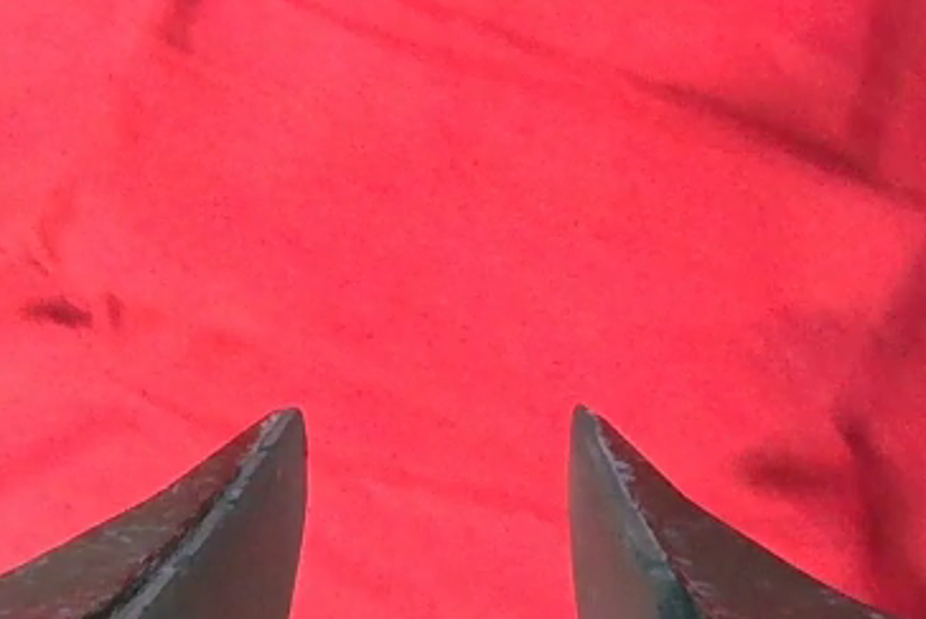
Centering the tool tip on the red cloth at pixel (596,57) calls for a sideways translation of 3cm to the right.
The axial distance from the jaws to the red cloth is 10cm.
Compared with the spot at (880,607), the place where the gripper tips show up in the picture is higher.
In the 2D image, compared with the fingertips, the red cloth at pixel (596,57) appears higher.
